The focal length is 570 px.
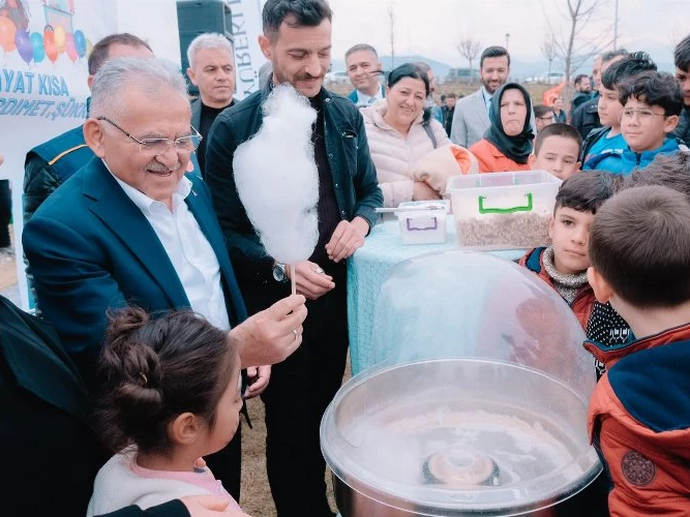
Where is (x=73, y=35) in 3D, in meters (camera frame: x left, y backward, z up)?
(1.71, -3.55, 1.41)

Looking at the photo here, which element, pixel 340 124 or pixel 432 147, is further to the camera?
pixel 432 147

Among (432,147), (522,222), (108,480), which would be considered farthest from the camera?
(432,147)

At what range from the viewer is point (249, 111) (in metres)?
2.13

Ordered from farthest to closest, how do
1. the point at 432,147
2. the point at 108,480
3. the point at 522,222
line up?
the point at 432,147
the point at 522,222
the point at 108,480

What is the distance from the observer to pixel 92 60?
2448 millimetres

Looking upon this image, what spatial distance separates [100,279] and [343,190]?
1.18 meters

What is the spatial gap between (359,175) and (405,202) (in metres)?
0.37

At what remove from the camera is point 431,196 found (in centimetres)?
285

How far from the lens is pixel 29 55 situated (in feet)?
10.2

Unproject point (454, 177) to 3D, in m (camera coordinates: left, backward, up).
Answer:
(-0.45, -2.34, 0.33)

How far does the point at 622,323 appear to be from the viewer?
1.50 m

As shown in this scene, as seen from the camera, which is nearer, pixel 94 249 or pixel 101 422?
pixel 101 422

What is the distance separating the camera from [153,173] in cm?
143

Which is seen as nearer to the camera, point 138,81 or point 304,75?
point 138,81

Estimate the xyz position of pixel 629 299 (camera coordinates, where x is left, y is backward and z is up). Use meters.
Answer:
(-0.56, -1.12, -0.08)

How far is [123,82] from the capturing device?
137cm

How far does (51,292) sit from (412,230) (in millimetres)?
1318

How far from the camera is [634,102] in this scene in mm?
2527

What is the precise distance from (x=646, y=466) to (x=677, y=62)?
281cm

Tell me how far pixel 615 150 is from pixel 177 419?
2.38 m

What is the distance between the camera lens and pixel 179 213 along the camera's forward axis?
1.61 meters

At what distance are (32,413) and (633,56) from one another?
140 inches
